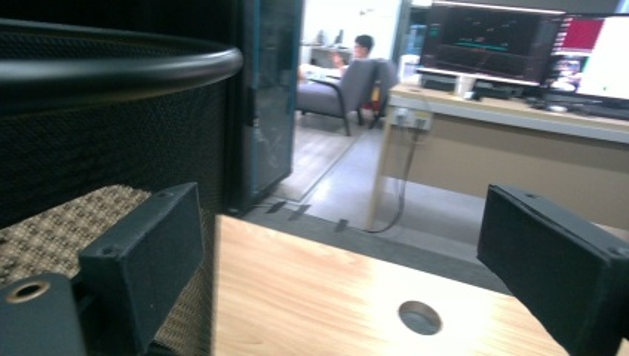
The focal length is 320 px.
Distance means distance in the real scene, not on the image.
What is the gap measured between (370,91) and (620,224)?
8.941 ft

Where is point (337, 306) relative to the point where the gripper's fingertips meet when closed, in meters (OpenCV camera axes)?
(0.018, 0.140, 0.253)

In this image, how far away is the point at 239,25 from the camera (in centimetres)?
122.9

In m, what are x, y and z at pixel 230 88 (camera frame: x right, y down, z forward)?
(-0.337, -0.364, 1.310)

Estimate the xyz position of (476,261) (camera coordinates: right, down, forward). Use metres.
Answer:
(0.786, 0.405, 1.545)

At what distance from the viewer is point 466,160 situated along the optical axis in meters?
1.400

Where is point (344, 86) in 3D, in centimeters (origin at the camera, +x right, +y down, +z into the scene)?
(31.9, -92.8, 328.7)

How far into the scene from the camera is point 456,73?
66.25 inches

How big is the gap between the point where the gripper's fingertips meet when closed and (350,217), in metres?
1.753

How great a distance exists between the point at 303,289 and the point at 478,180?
126.5 cm

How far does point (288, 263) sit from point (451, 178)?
121.4 centimetres

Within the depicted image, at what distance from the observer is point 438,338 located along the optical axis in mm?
338

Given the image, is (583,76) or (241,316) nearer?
(241,316)

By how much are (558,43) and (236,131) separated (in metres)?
1.580

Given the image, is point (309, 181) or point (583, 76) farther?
point (309, 181)

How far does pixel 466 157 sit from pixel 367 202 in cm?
74.7

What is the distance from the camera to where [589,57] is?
1475mm

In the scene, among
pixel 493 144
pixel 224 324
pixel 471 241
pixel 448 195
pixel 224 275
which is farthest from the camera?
pixel 448 195

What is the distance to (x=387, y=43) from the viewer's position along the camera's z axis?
4353mm

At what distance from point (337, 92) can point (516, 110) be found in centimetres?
208.3

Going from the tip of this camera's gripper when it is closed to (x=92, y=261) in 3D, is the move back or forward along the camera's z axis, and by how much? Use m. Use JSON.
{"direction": "back", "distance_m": 0.054}

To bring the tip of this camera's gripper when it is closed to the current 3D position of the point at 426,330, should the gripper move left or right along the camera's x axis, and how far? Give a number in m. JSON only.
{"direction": "right", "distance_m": 0.113}

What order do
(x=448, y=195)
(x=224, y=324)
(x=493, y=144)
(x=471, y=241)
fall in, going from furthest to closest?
(x=448, y=195)
(x=471, y=241)
(x=493, y=144)
(x=224, y=324)

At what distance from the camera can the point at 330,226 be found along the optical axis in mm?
1732

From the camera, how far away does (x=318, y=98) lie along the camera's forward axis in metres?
3.208

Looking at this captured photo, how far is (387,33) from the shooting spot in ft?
14.147

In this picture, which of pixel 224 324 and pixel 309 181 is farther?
pixel 309 181
